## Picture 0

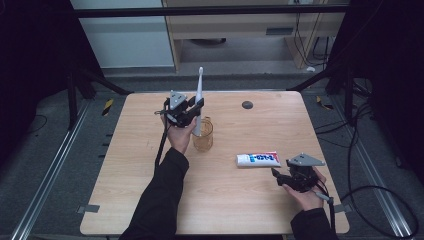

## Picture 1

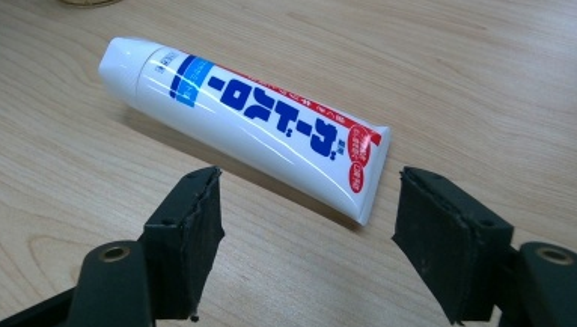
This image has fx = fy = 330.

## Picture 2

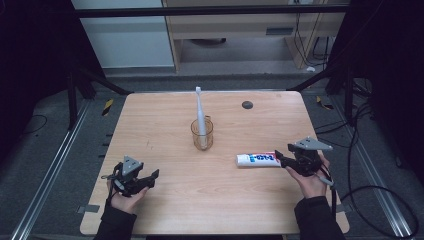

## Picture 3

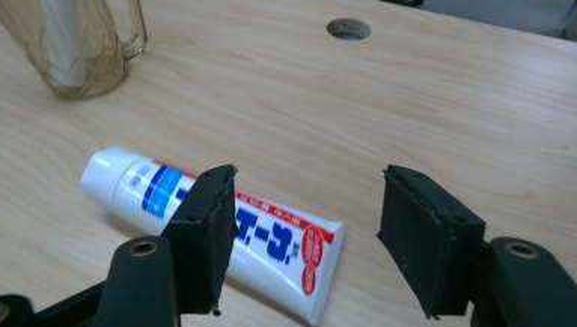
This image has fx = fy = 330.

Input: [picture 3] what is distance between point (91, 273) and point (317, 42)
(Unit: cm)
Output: about 28.9 centimeters
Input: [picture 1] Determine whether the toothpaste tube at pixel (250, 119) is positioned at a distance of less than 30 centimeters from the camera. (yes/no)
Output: yes
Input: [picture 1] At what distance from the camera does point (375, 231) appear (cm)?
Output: about 15.6 centimeters
